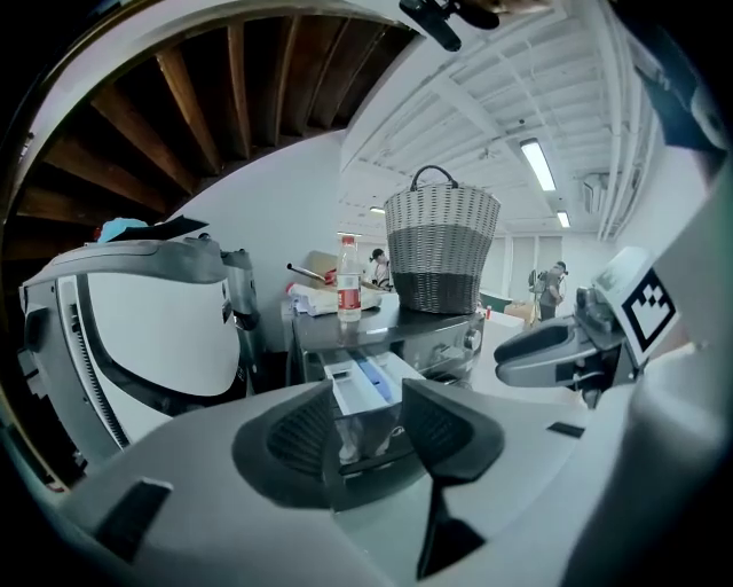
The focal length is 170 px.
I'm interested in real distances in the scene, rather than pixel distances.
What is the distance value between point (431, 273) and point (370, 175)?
2540 mm

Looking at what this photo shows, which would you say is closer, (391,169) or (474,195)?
(474,195)

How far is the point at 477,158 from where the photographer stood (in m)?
1.758

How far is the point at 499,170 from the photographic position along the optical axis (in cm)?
184.4

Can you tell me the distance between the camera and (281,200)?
1.368 m

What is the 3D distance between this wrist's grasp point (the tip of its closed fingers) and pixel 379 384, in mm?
215

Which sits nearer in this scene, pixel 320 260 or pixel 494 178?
pixel 320 260

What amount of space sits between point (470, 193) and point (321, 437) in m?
0.620

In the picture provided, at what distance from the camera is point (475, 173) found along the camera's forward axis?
2112 mm

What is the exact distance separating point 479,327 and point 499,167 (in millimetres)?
2788

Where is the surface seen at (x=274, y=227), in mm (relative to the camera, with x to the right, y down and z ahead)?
(-832, -588, 1397)

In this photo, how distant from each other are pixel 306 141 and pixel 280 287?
1.473 metres

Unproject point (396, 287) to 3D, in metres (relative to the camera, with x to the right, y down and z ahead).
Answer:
(0.117, -0.020, 0.653)

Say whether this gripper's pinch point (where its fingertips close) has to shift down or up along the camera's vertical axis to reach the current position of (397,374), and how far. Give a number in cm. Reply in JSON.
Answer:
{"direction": "down", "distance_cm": 11.3}

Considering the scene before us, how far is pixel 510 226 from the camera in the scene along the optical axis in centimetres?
394.3

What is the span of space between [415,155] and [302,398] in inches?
111.67

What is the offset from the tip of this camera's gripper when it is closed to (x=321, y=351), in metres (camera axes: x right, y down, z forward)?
(-0.090, 0.054, 0.189)

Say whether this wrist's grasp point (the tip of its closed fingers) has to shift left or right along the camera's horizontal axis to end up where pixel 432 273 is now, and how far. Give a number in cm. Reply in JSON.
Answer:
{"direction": "right", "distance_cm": 20.3}

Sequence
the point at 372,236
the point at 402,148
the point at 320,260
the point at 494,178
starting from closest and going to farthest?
the point at 320,260 → the point at 402,148 → the point at 494,178 → the point at 372,236

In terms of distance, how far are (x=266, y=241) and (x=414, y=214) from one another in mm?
1378

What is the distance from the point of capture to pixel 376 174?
2.371 meters

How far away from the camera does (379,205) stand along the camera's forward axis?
12.804 ft

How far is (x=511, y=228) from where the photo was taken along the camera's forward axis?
13.338 feet

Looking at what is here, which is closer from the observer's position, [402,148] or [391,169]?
[402,148]

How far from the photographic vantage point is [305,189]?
146.1cm

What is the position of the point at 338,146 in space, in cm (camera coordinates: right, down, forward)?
(-30.1, -158.0, 151.8)

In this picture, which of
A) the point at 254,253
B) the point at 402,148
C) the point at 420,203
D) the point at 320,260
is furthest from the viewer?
the point at 402,148
